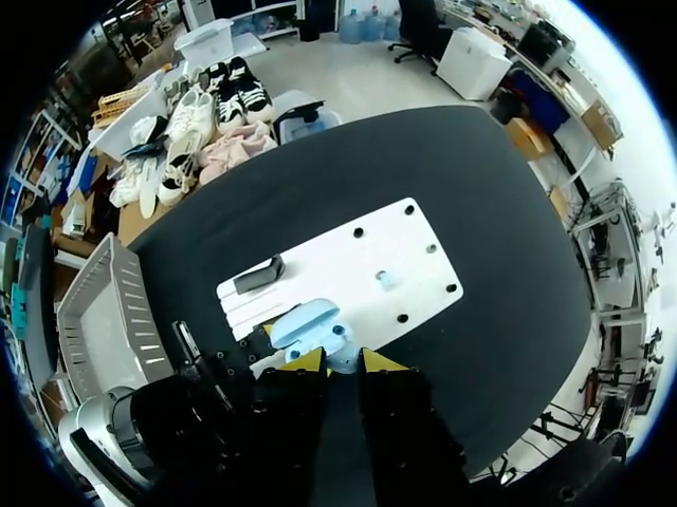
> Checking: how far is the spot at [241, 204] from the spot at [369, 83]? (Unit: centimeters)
Just about 180.8cm.
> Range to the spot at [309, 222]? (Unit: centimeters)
I'd estimate 29.3cm.
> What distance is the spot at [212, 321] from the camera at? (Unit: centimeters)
About 25.9cm.
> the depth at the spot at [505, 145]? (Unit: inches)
About 14.2in from the camera.
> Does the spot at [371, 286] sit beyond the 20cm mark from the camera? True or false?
true
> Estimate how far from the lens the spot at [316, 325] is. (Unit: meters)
The depth is 0.139m.
